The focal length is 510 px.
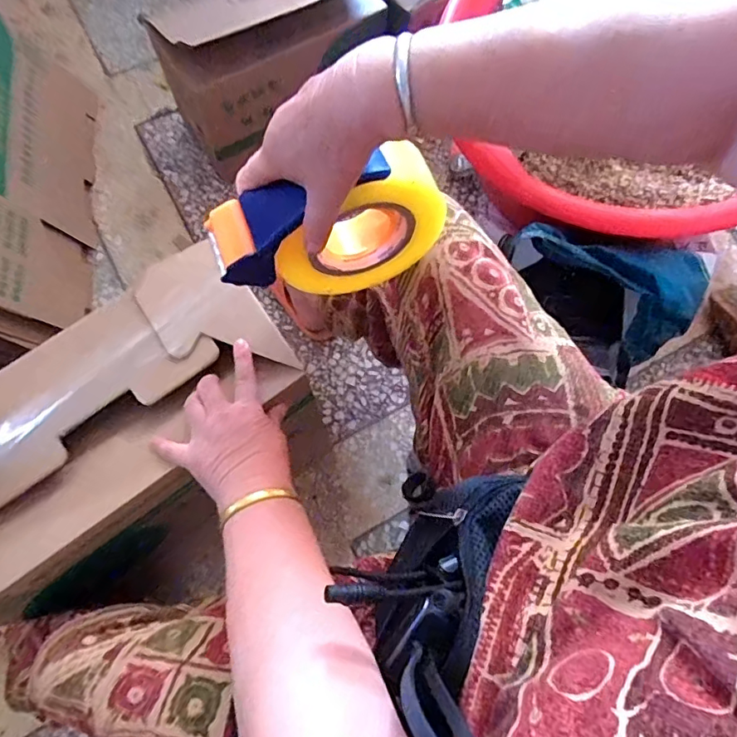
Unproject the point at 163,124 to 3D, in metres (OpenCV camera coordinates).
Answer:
(-0.435, -0.518, 1.082)

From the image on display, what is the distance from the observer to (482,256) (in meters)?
0.481

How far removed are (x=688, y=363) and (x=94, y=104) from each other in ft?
4.323

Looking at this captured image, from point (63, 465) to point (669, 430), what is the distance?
0.475 metres

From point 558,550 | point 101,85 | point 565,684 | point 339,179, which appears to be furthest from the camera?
point 101,85

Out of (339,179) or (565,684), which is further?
(339,179)

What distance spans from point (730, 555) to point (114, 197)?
3.678 feet

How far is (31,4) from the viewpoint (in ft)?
3.853

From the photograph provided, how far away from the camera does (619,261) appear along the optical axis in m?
0.691

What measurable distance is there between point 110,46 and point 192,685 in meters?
1.330

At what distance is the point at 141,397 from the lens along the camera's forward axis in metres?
0.475

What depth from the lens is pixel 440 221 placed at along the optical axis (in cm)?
42.2

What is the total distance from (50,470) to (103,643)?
153 millimetres

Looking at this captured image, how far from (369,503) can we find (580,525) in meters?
0.567

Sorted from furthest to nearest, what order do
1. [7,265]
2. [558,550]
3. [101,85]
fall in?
[101,85] > [7,265] > [558,550]

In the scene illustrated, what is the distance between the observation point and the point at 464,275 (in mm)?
474

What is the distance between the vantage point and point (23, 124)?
89.9cm

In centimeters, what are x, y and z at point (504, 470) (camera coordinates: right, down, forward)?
(12.2, 9.2, 45.8)

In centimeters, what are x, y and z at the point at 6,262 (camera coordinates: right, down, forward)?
(-56.0, -16.3, 78.6)

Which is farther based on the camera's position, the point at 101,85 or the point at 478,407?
the point at 101,85

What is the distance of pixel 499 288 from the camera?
47.1 cm

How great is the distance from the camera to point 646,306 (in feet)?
2.437

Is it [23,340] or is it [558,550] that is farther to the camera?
[23,340]
